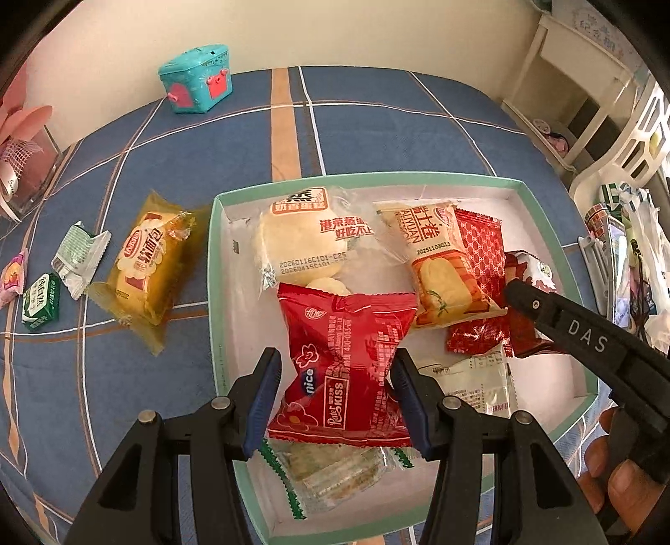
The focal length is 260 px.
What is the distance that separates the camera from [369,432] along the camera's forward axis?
0.10m

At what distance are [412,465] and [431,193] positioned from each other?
0.21m

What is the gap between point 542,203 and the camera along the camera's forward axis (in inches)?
9.40

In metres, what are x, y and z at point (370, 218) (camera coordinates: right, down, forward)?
(0.021, -0.039, 0.139)

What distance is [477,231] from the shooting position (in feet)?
0.61

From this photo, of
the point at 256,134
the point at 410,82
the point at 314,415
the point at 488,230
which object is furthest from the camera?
the point at 410,82

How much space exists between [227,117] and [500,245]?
32.2cm

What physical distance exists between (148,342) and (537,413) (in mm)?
301

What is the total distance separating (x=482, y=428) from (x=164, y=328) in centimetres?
18.8

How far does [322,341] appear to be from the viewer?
4.13 inches

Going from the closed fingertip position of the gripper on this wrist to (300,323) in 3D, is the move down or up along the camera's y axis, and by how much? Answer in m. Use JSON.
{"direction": "up", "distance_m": 0.019}

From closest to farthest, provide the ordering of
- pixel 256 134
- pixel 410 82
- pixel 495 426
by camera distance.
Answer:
pixel 495 426 < pixel 256 134 < pixel 410 82

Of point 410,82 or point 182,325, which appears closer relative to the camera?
point 182,325

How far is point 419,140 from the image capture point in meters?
0.24

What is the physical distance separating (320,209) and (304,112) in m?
0.20

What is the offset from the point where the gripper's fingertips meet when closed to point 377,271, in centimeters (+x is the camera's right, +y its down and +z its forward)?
(3.1, -4.6, 4.9)

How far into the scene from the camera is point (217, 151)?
0.22 meters

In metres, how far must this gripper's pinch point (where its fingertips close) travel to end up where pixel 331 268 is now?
0.04

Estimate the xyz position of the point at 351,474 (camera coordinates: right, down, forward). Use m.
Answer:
(0.010, 0.100, 0.111)

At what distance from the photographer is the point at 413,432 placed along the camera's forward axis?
7.7 cm

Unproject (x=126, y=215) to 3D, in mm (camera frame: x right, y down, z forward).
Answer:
(-204, -71, 185)

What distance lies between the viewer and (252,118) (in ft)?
0.78

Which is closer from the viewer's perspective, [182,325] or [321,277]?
[321,277]

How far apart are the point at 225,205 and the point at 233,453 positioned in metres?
0.16

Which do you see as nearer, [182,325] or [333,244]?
[333,244]

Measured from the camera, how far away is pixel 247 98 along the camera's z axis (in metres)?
0.26

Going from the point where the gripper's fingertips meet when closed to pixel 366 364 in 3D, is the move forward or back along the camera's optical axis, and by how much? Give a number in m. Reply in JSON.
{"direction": "back", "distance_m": 0.030}
